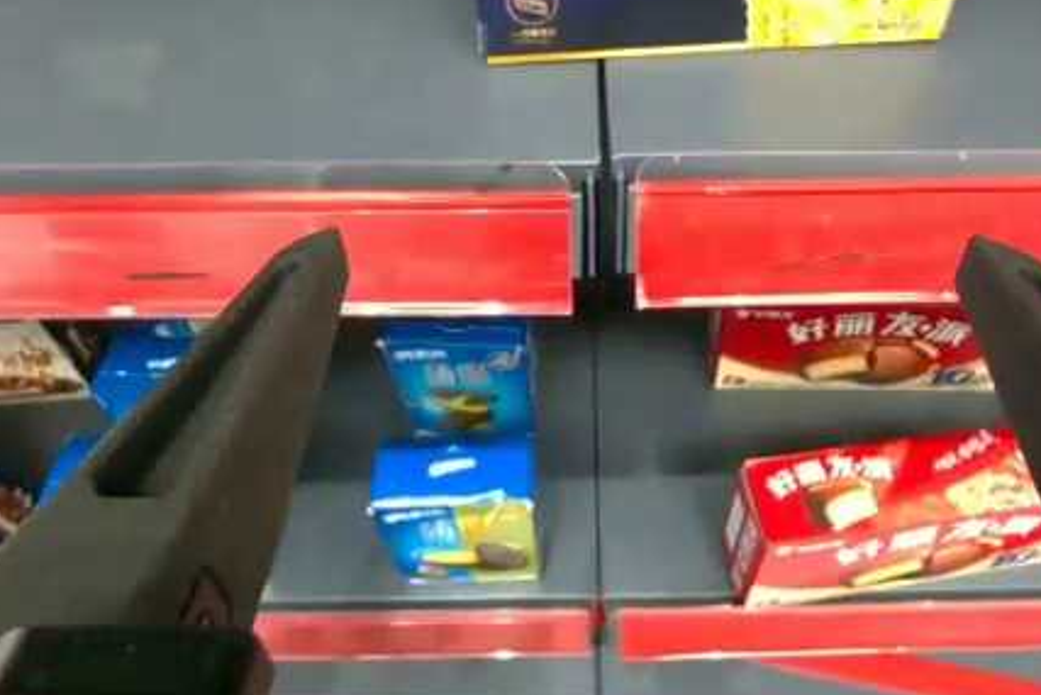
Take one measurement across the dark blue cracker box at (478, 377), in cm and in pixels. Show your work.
True span ≈ 9.5 cm
Opposite edges: (396, 379), (533, 376)
Span in the image = √((533 − 396)² + (379 − 376)²) = 137 px
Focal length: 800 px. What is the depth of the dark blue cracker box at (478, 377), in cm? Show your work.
Depth = focal length × true span ÷ span in the image = 800 × 9.5 ÷ 137 = 55.5 cm
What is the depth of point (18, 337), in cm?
59.0
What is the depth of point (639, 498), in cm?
59.5
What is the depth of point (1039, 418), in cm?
10.1
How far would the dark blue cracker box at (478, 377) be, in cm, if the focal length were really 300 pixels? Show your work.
Depth = focal length × true span ÷ span in the image = 300 × 9.5 ÷ 137 = 20.8 cm
